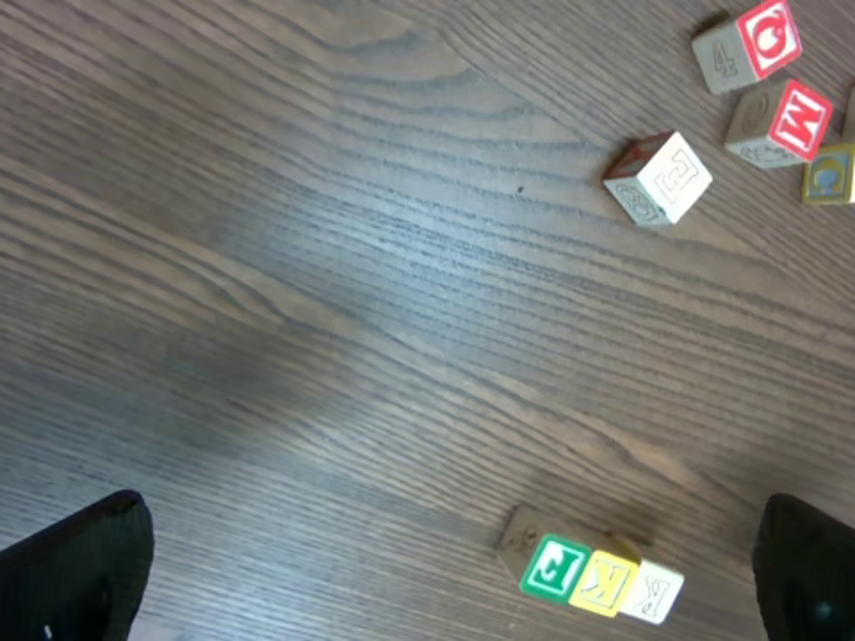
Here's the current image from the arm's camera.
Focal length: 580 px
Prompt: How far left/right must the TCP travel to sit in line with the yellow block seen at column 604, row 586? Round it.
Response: Should be 8 centimeters to the right.

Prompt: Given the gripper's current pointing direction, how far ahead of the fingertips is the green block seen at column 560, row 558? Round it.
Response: That'd be 12 centimeters.

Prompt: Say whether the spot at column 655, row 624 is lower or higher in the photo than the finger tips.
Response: In the photo, the spot at column 655, row 624 appears lower than the finger tips.

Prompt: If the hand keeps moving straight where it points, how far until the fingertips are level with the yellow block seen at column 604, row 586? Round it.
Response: Still 12 centimeters.

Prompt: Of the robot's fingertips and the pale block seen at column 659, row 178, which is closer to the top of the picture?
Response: The pale block seen at column 659, row 178 is nearer the top of the picture than the robot's fingertips.

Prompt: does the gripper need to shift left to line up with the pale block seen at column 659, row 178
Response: No

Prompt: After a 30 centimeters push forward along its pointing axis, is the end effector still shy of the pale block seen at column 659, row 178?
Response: No

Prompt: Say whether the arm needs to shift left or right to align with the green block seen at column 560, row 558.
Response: For the green block seen at column 560, row 558, it's right.

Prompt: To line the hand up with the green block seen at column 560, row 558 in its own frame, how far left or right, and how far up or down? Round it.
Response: Move 5 centimeters to the right and 15 centimeters down.

